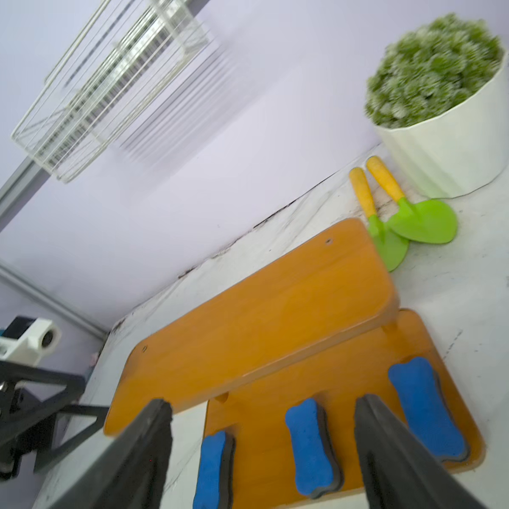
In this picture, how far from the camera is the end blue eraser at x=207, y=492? Around 12 inches
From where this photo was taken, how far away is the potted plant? Around 12 inches
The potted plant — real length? Around 7 inches
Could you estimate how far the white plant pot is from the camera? Around 12 inches
